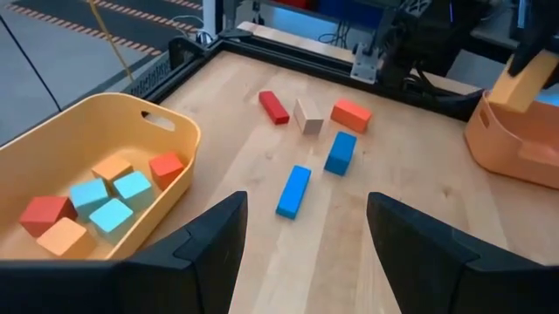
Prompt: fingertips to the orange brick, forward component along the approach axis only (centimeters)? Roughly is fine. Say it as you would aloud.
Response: Thirty-seven centimetres.

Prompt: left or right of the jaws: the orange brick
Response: Right.

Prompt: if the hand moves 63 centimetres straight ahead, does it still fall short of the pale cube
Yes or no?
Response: No.

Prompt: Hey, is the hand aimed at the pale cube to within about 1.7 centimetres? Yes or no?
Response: No.

